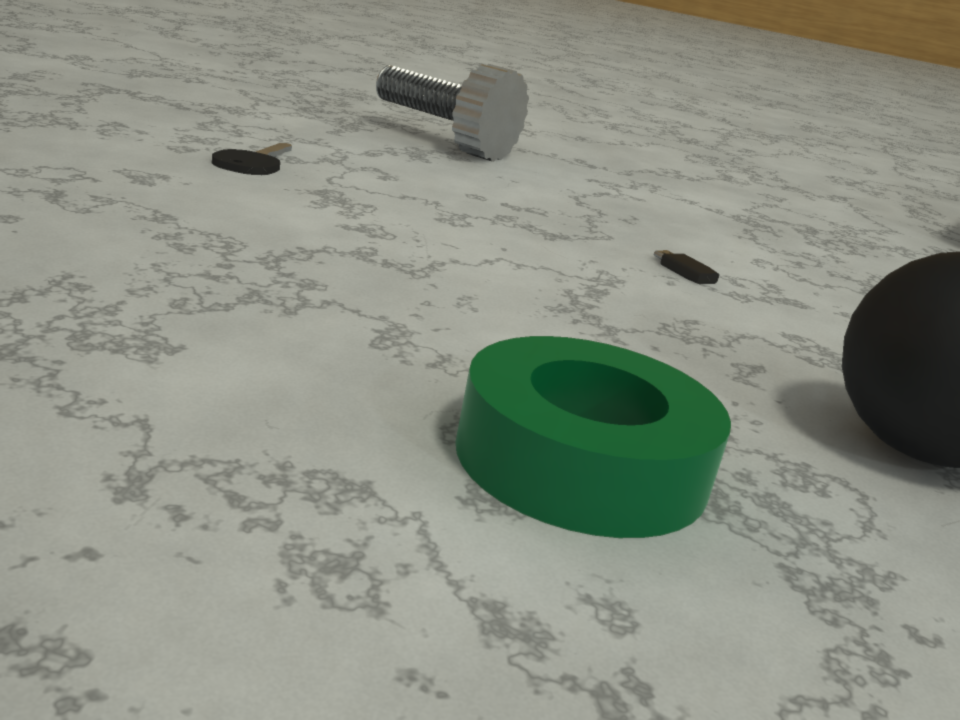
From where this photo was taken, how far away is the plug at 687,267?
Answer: 37.3 cm
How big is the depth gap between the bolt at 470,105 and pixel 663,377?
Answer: 25.6 cm
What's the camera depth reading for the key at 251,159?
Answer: 41.2 cm
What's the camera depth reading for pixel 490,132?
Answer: 49.7 cm
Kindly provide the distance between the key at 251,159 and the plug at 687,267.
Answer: 19.1 cm
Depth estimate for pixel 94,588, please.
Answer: 15.6 cm
